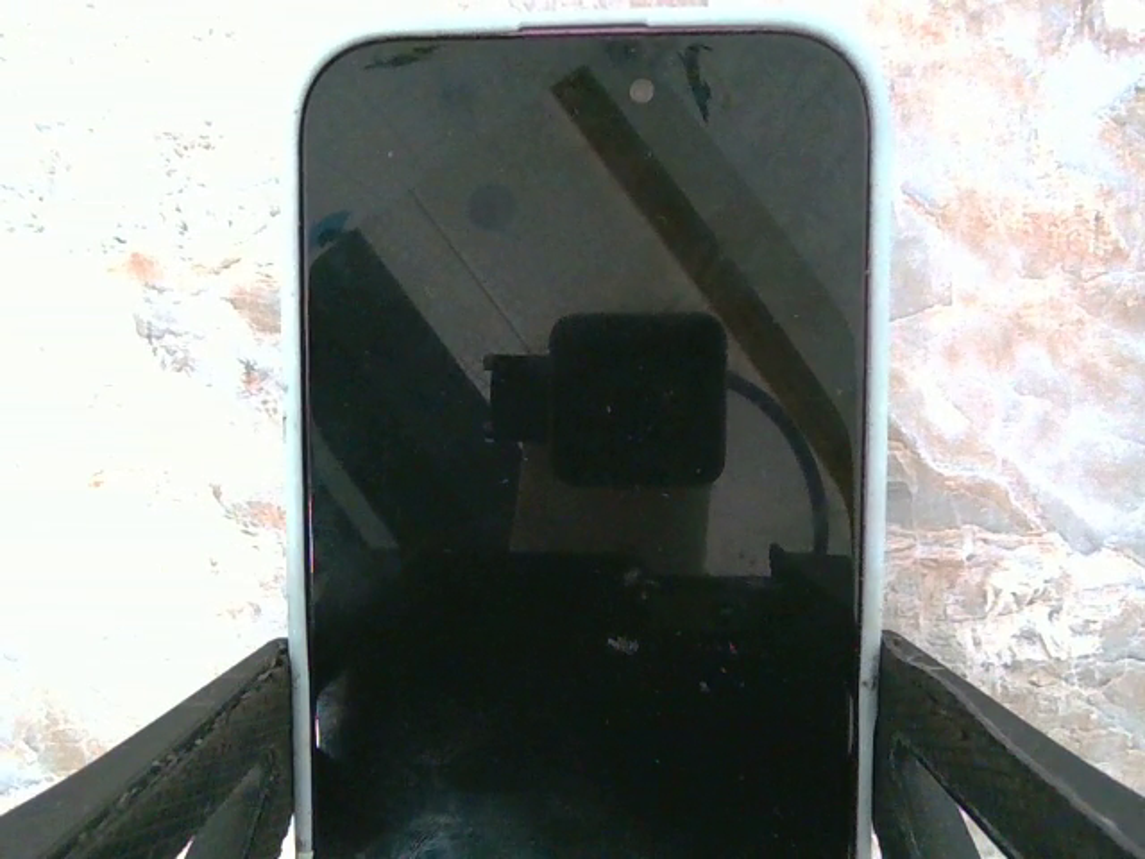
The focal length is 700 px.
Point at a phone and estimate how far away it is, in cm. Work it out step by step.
Location: (585, 425)
Edge pixels: (290, 434), (884, 434)
Apparent size = 884 - 290 = 594 px
Actual size: about 7.4 cm
Depth = focal length * actual size / apparent size = 700 * 7.4 / 594 = 8.7 cm
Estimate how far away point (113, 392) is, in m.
0.10
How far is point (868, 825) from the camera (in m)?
0.09
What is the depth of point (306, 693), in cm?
8.9
